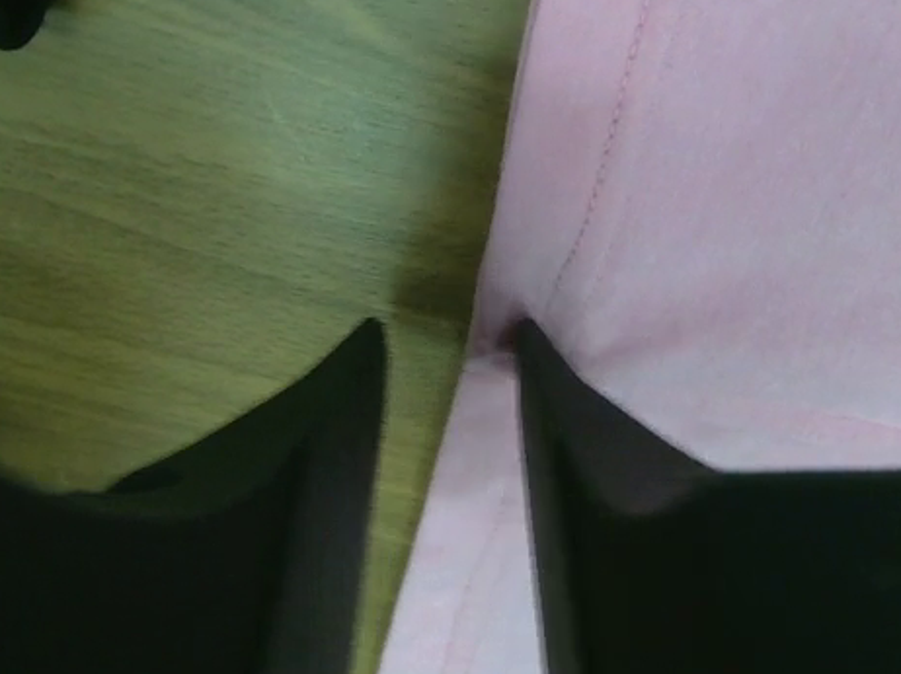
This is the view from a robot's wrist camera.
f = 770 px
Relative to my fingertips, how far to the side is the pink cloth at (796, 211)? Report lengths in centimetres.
Just about 6.3 centimetres right.

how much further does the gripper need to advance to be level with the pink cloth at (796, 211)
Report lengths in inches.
Roughly 0.3 inches.

